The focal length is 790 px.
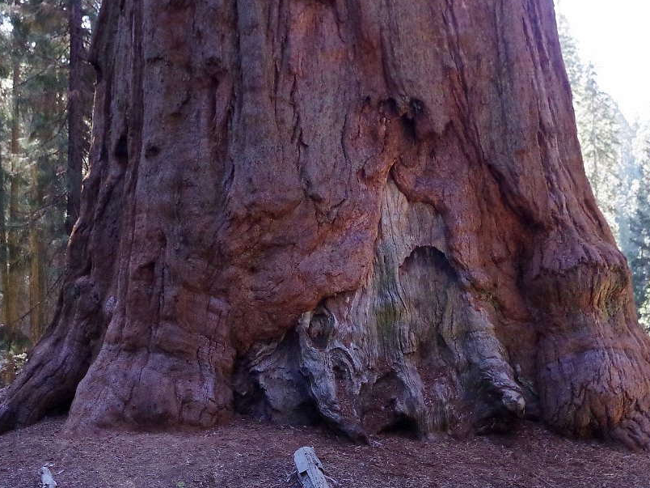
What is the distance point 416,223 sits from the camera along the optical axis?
22.6ft

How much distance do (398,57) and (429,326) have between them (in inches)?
91.7

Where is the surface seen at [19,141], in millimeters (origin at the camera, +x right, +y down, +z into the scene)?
(-10574, -3558, 27269)

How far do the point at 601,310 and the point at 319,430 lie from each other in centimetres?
262

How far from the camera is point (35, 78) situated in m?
18.4

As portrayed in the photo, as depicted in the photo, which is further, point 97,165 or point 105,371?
point 97,165

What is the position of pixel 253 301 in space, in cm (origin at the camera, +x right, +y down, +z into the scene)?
(-59, 47, 650)

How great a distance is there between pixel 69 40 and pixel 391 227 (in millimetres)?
12941

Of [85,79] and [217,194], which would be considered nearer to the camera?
[217,194]

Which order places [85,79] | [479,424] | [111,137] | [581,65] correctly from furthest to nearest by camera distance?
[581,65], [85,79], [111,137], [479,424]

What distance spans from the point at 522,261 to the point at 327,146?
6.67ft

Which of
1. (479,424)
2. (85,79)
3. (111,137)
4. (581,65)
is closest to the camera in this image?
(479,424)

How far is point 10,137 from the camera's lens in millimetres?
27097

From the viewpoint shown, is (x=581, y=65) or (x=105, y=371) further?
(x=581, y=65)

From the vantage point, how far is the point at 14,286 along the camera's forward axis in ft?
77.1

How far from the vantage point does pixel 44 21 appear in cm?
1861

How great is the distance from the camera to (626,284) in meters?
6.92

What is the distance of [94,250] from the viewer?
7843 millimetres

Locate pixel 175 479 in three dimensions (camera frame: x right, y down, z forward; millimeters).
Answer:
(-1007, 1580, 5301)

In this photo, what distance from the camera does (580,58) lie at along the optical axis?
3790 centimetres

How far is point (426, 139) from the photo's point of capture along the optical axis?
6.93 metres

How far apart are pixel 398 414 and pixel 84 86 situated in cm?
1330

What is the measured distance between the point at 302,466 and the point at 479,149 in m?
3.25
